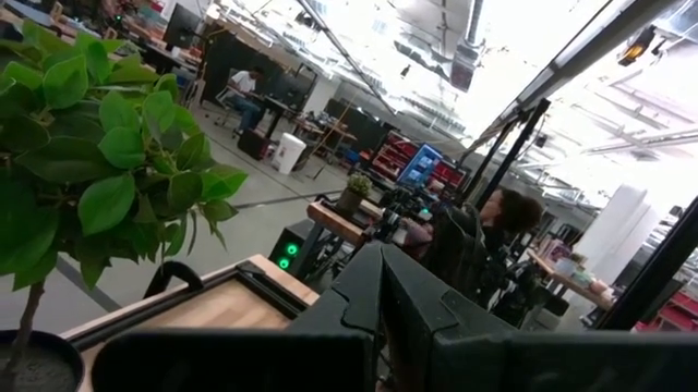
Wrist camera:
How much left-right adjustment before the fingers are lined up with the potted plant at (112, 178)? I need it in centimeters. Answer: Left: 15.6 centimetres
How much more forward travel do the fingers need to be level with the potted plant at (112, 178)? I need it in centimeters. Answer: 10.8 centimetres
